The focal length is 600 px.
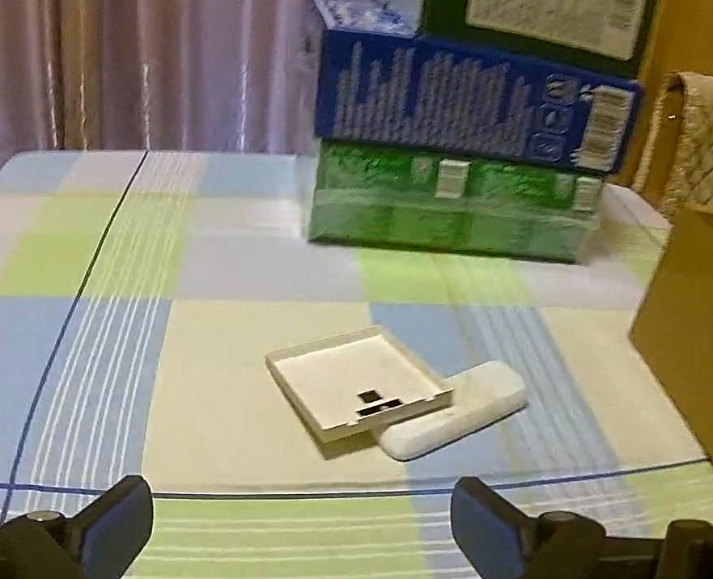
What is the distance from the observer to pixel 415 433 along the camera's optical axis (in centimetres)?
33.5

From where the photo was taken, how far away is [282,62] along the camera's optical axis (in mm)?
1363

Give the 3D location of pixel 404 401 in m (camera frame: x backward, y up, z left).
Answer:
(-0.349, -0.065, -0.028)

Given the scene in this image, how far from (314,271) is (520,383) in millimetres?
188

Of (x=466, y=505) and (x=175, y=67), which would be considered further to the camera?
(x=175, y=67)

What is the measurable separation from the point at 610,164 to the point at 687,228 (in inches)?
4.79

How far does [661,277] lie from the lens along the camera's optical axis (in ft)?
1.418

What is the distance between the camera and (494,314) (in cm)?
47.1

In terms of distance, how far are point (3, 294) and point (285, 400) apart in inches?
9.14

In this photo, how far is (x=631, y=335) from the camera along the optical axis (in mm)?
469

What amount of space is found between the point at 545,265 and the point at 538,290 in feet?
0.154

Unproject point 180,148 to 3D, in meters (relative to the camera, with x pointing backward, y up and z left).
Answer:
(-1.420, 0.353, 0.428)

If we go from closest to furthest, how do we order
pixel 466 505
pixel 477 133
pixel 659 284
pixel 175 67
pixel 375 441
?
pixel 466 505 → pixel 375 441 → pixel 659 284 → pixel 477 133 → pixel 175 67

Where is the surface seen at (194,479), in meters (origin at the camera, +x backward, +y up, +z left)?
(-0.300, -0.100, 0.085)

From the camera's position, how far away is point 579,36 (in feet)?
1.431

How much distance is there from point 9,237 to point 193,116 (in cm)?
100.2

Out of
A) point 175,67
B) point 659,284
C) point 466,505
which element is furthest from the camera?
point 175,67

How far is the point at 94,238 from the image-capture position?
47.6cm

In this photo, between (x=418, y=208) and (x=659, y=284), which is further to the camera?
(x=418, y=208)

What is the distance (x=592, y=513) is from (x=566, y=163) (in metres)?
0.302

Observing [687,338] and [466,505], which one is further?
[687,338]

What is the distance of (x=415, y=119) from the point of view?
46.0 cm

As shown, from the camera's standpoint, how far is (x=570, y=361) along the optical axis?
43.4cm
